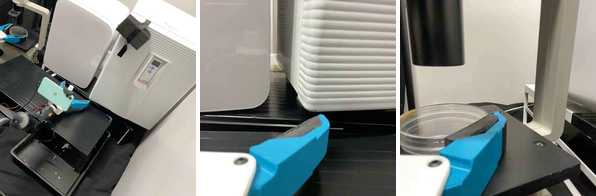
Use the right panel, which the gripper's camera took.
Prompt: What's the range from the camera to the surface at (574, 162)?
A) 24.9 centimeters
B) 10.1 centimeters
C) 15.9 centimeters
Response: C)

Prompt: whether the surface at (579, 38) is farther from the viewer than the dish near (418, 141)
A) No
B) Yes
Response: B)

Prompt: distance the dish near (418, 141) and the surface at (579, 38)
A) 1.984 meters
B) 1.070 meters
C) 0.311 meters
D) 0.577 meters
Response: C)

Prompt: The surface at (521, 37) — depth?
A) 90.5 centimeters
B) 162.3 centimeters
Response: A)

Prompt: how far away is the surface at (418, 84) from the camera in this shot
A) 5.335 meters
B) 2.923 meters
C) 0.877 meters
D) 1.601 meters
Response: C)

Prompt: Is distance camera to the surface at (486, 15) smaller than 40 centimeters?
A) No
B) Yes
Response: A)

